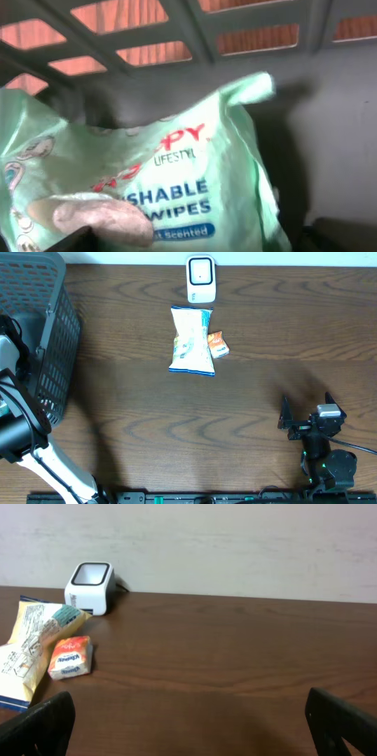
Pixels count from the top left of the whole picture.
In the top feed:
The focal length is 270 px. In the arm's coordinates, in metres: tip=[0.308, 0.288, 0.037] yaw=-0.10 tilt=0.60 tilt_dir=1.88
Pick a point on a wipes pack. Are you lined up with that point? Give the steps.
Wipes pack: at (167, 171)
Spot straight below the gripper: (191, 243)
Offset right in the image ≈ -0.002 m
Offset up in the image ≈ 0.025 m
Image right, in the arm's axes = (cos(yaw), sin(yaw)) = (cos(-0.10), sin(-0.10)) = (0.995, -0.100)
Image up, in the arm's axes = (-sin(yaw), cos(yaw)) = (0.100, 0.995)
Move = offset right · image right + offset up · image up = -0.002 · (0.995, -0.100) + 0.025 · (0.100, 0.995) = (0.001, 0.025) m
Target = tip + move = (0.308, 0.288) + (0.001, 0.025) = (0.309, 0.313) m
Length of the move = √(0.001² + 0.025²) = 0.025 m
Lined up (within 0.02 m)? 0.025 ≥ 0.02, so no
